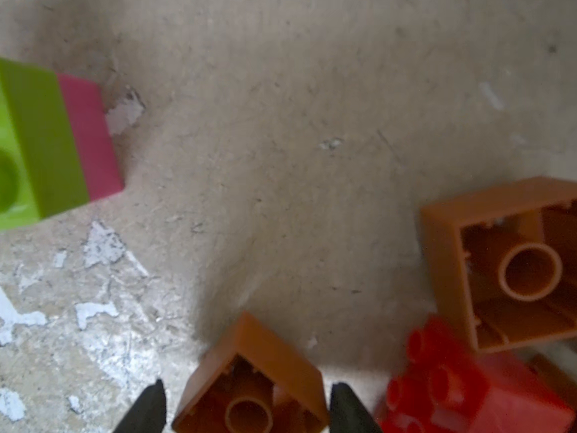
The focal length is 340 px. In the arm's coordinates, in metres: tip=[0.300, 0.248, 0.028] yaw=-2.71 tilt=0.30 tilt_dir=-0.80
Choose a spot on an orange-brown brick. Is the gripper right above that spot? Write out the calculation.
Orange-brown brick: at (249, 412)
Going straight down, the gripper lands at: (246, 404)
Gap right in the picture ≈ 0.001 m
Gap up in the picture ≈ -0.004 m
Picture right, in the arm's axes = (cos(yaw), sin(yaw)) = (cos(-2.71), sin(-2.71)) = (-0.908, -0.418)
Picture up, in the arm's axes = (-sin(yaw), cos(yaw)) = (0.418, -0.908)
Move = gap right × picture right + gap up × picture up = 0.001 × (-0.908, -0.418) + (-0.004) × (0.418, -0.908) = (-0.003, 0.003) m
New position = tip + move = (0.300, 0.248) + (-0.003, 0.003) = (0.297, 0.251) m
Length of the move = √((-0.003)² + 0.003²) = 0.004 m
Lined up (within 0.02 m)? 0.004 < 0.02, so yes
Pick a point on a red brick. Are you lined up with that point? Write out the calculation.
Red brick: at (472, 416)
Going straight down, the gripper lands at: (246, 404)
Gap right in the picture ≈ 0.053 m
Gap up in the picture ≈ 0.011 m (measured parallel to the ground, though from here the point appears below the landing spot)
Picture right, in the arm's axes = (cos(yaw), sin(yaw)) = (cos(-2.71), sin(-2.71)) = (-0.908, -0.418)
Picture up, in the arm's axes = (-sin(yaw), cos(yaw)) = (0.418, -0.908)
Move = gap right × picture right + gap up × picture up = 0.053 × (-0.908, -0.418) + 0.011 × (0.418, -0.908) = (-0.044, -0.032) m
New position = tip + move = (0.300, 0.248) + (-0.044, -0.032) = (0.256, 0.216) m
Length of the move = √((-0.044)² + (-0.032)²) = 0.054 m
Lined up (within 0.02 m)? 0.054 ≥ 0.02, so no
